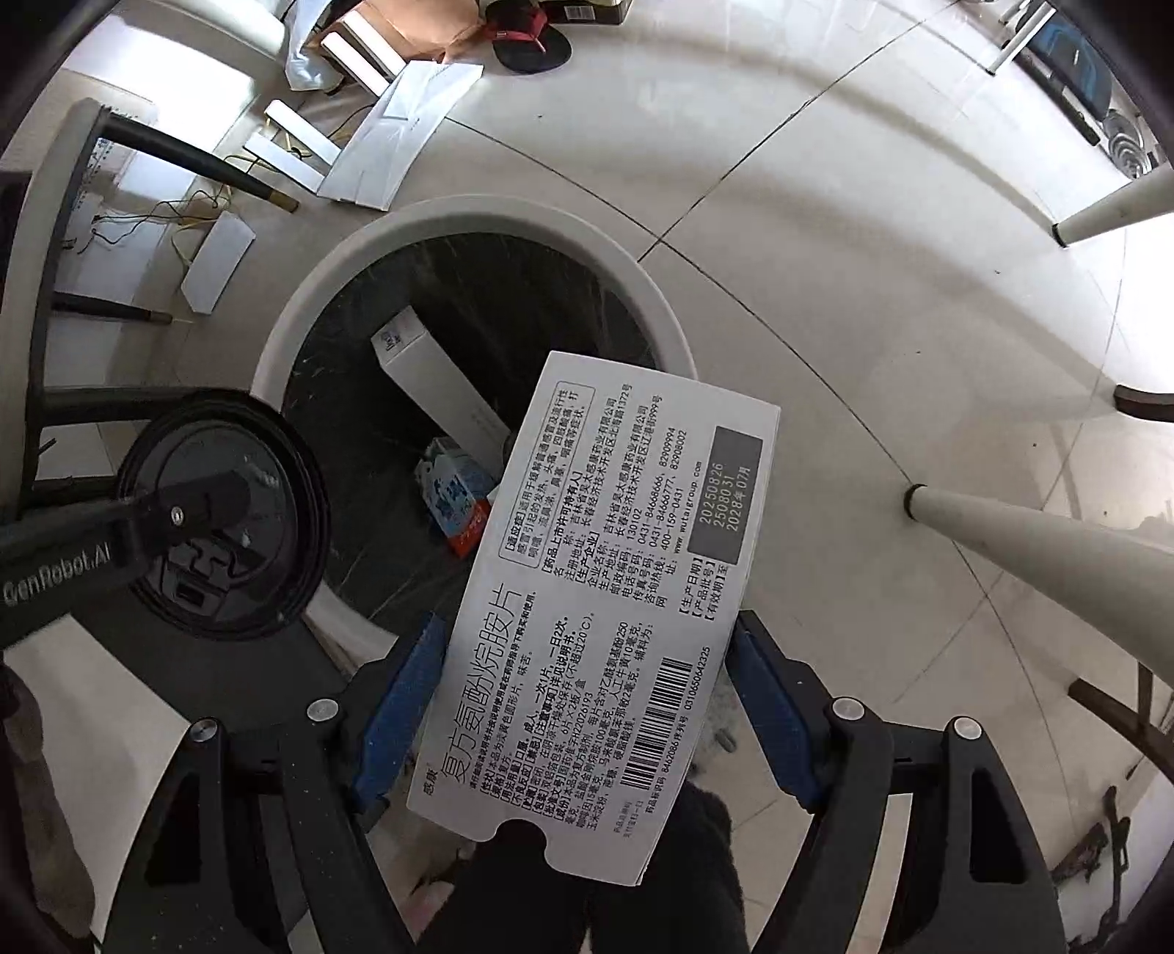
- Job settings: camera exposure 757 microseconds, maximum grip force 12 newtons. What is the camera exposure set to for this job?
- 757 microseconds
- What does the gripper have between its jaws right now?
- A white medicine box
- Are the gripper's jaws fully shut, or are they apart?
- Apart, partly open around an object
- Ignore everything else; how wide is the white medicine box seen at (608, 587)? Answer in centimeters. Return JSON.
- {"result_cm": 7}
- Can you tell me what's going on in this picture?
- A gripper with blue pads holds a white medicine box covered in Chinese text above a round, dark-topped table with other boxes on it, in a room with a pale tiled floor.
